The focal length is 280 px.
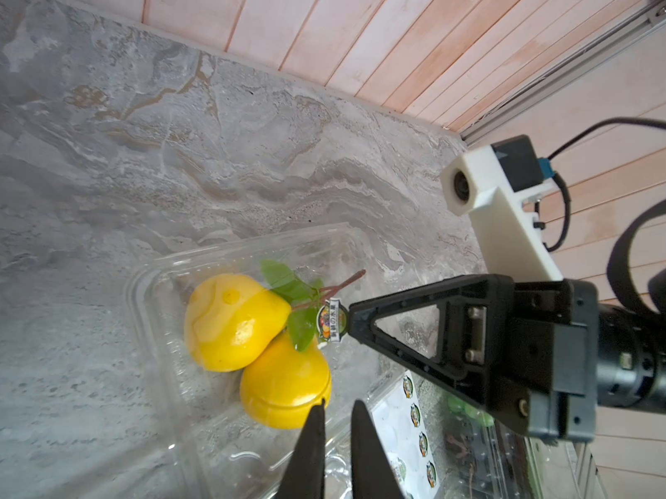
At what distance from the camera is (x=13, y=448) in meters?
0.136

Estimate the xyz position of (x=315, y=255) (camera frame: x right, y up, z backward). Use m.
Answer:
(-0.017, -0.006, -0.285)

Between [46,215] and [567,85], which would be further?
[567,85]

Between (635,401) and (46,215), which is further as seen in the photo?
(46,215)

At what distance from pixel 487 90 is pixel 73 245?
69.6 cm

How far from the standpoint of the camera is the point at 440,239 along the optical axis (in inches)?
17.92

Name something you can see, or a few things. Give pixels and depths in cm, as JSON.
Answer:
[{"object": "white sticker sheet", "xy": [415, 436], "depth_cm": 29.3}, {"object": "small round sticker", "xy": [332, 320], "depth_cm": 16.4}]

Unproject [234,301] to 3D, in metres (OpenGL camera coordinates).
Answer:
(-0.059, -0.030, -0.170)

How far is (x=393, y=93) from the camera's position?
0.482 m

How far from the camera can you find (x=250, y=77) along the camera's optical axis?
30.3 centimetres

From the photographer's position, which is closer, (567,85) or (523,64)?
(523,64)

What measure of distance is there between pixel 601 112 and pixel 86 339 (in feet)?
2.762

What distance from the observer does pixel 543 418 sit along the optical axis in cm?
11.5

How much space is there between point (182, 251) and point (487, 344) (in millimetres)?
207

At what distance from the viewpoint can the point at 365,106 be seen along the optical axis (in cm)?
42.9

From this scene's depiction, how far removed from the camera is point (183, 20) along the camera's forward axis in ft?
0.836

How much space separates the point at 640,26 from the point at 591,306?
0.693 metres

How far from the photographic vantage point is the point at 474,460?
1.028 ft
